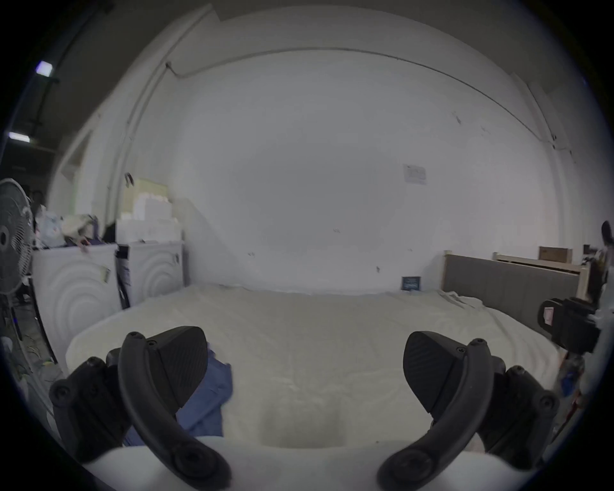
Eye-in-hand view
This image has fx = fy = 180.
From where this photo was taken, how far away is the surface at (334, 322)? Looks like 0.79 meters.
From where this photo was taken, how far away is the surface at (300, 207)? Looks like 1.34 meters.
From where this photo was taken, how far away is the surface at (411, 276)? Looks like 1.31 meters.
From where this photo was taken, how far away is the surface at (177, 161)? Looks like 1.38 meters.
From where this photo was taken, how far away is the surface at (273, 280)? Looks like 1.36 meters.
